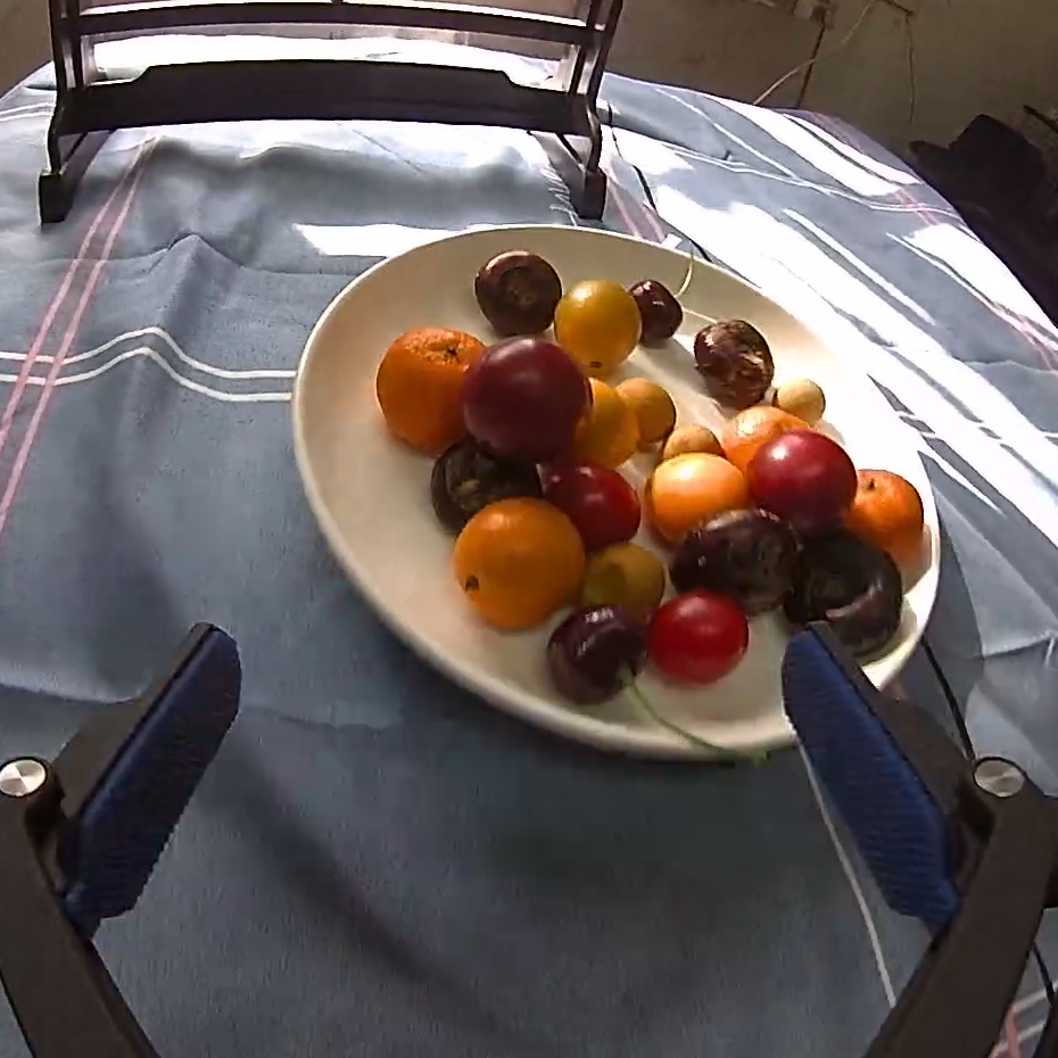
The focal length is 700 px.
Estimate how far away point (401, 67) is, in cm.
40.5
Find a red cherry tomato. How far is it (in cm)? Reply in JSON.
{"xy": [697, 636], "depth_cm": 19.7}
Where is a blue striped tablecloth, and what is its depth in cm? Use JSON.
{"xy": [60, 492], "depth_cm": 21.3}
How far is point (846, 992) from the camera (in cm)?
14.5
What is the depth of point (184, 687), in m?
0.092
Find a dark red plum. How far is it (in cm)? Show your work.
Position in the image: (526, 396)
Endpoints: (459, 400), (591, 400)
Span in pixels = 591 - 459 = 132 px
Actual span ≈ 4.1 cm
Depth = focal length × actual span / span in pixels = 700 × 4.1 / 132 = 21.7 cm
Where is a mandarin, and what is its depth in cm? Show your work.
Position in the image: (427, 387)
Endpoints: (408, 447), (440, 328)
Span in pixels = √((440 - 408)² + (447 - 328)²) = 123 px
Actual span ≈ 4.3 cm
Depth = focal length × actual span / span in pixels = 700 × 4.3 / 123 = 24.5 cm
